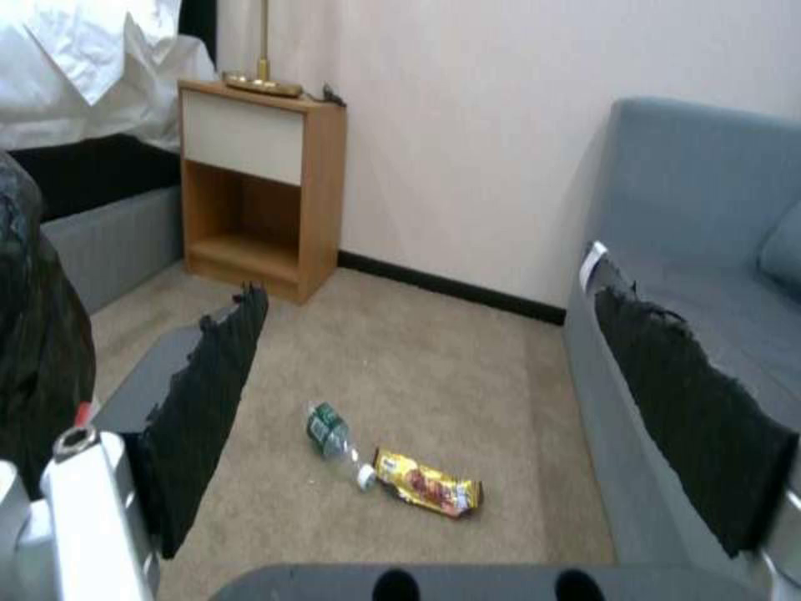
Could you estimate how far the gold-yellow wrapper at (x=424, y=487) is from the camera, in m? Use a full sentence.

In camera coordinates, the gold-yellow wrapper at (x=424, y=487) has a depth of 0.745 m.

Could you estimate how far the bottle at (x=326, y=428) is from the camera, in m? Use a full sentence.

In camera coordinates, the bottle at (x=326, y=428) has a depth of 0.760 m.

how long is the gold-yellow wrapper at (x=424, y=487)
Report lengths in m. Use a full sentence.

Taking its longest dimension, the gold-yellow wrapper at (x=424, y=487) measures about 0.198 m.

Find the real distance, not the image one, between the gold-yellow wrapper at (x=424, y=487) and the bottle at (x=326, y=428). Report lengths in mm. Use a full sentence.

The segment joining the gold-yellow wrapper at (x=424, y=487) and the bottle at (x=326, y=428) has a length of 198 mm.

